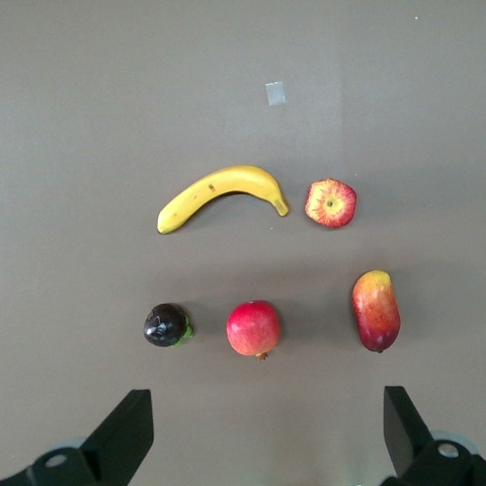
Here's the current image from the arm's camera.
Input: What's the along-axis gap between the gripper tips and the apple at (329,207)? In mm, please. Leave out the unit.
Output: 362
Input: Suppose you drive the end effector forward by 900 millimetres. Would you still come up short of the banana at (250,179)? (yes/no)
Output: no
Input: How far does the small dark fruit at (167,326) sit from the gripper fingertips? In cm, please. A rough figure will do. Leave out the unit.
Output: 44
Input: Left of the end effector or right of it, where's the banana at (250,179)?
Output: left
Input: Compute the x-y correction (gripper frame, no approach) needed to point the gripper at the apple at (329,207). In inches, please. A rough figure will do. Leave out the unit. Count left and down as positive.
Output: (-2, -3)
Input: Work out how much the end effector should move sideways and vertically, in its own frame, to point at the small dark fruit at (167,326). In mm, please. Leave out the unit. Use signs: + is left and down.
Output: (176, 88)
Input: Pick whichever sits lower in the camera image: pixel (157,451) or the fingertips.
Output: pixel (157,451)
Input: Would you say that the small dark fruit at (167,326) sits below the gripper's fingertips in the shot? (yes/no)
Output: no
